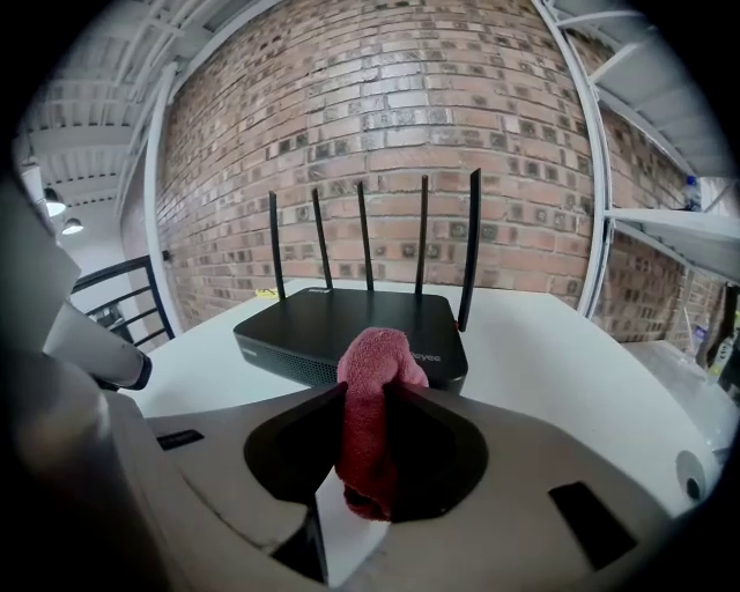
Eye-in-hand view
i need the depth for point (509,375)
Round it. around 15 cm
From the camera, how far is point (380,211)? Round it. around 45 cm
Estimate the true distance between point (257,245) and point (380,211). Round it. around 50 cm
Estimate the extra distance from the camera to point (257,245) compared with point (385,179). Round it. around 19 cm
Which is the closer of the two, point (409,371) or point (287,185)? point (409,371)
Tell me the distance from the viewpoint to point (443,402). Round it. around 7 cm
